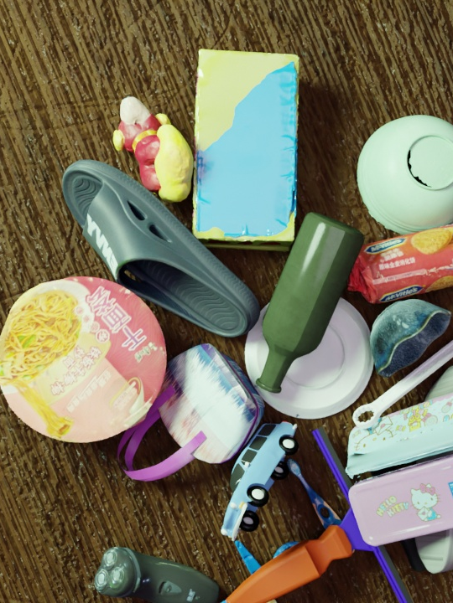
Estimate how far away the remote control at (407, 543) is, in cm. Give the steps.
Edges: (386, 469), (415, 571)
Physical span across the line of sight ≈ 12.7 cm
Apparent span = √((415 − 386)² + (571 − 469)²) = 106 px
Focal length ≈ 770 px
Depth = focal length × physical span ÷ apparent span = 770 × 12.7 ÷ 106 = 92.3 cm
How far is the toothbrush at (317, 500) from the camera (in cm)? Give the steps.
Edges: (287, 460), (337, 525)
Physical span across the line of sight ≈ 9.7 cm
Apparent span = √((337 − 287)² + (525 − 460)²) = 82 px
Depth = focal length × physical span ÷ apparent span = 770 × 9.7 ÷ 82 = 91.1 cm
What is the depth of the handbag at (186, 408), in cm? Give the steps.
Edges: (215, 347), (132, 479)
Physical span across the line of sight ≈ 17.7 cm
Apparent span = √((215 − 132)² + (479 − 347)²) = 156 px
Depth = focal length × physical span ÷ apparent span = 770 × 17.7 ÷ 156 = 87.4 cm
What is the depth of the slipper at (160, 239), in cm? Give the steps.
Edges: (69, 165), (243, 335)
Physical span across the line of sight ≈ 27.0 cm
Apparent span = √((243 − 69)² + (335 − 165)²) = 243 px
Depth = focal length × physical span ÷ apparent span = 770 × 27.0 ÷ 243 = 85.6 cm
